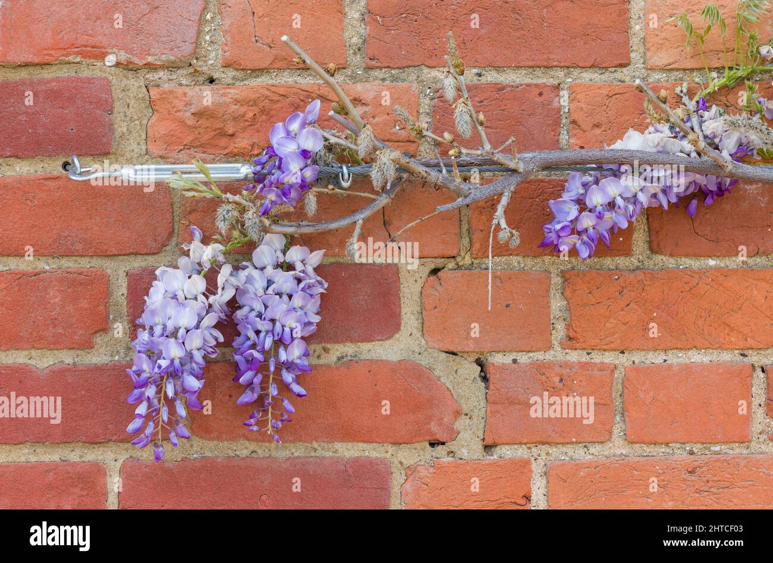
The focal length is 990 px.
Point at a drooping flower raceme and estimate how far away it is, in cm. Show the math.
Pixel: (177, 342)
Opposite edges: (154, 459), (200, 231)
Size in the image = sqrt((200 - 154)**2 + (459 - 231)**2) = 233 px
Actual size ~ 18.4 cm
Distance from the camera = focal length * actual size / size in the image = 990 * 18.4 / 233 = 78.2 cm
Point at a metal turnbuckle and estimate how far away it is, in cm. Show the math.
Pixel: (156, 172)
Opposite edges: (62, 167), (250, 172)
Size in the image = sqrt((250 - 62)**2 + (172 - 167)**2) = 188 px
Actual size ~ 15.7 cm
Distance from the camera = focal length * actual size / size in the image = 990 * 15.7 / 188 = 82.7 cm
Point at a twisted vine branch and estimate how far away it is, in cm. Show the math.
Pixel: (499, 159)
Opposite edges: (267, 225), (770, 167)
Size in the image = sqrt((770 - 267)**2 + (225 - 167)**2) = 506 px
Actual size ~ 39.7 cm
Distance from the camera = focal length * actual size / size in the image = 990 * 39.7 / 506 = 77.7 cm
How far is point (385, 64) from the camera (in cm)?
83.2
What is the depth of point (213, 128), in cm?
83.4
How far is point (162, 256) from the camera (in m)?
0.833
